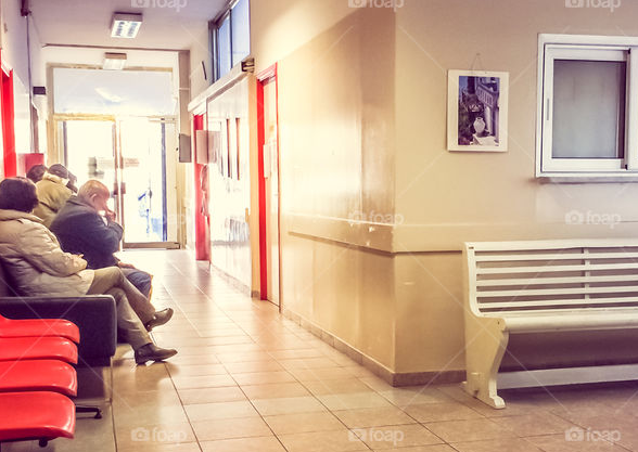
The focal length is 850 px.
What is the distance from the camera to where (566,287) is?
5.09 metres

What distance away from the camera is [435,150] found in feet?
16.4

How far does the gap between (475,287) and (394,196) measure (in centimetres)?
71

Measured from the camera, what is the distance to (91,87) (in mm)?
16009

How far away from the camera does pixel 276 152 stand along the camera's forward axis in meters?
7.87

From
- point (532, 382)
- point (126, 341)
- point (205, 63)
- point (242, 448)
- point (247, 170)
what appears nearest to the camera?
point (242, 448)

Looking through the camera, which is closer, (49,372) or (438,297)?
(49,372)

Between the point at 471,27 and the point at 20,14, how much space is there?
624 cm

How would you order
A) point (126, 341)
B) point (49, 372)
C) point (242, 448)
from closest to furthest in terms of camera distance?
point (49, 372), point (242, 448), point (126, 341)

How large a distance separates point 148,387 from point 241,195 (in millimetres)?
4693

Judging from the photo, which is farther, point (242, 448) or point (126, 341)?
point (126, 341)

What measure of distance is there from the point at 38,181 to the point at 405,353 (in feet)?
13.4

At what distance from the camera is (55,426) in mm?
2432

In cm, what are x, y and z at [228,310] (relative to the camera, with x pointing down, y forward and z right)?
(80, 806, -85)

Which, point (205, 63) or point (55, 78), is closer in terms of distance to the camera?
point (205, 63)

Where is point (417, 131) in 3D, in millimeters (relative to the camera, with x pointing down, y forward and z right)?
(-547, 4955, 572)

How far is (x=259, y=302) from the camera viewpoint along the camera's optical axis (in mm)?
8569

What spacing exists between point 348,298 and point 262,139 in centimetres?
333

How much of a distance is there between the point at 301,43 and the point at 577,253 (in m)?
3.02

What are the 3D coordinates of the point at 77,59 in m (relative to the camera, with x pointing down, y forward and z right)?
(-2.88, 15.07, -4.17)

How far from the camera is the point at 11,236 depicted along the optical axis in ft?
15.8

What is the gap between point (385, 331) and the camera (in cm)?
514

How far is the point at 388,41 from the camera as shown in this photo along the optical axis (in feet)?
16.4
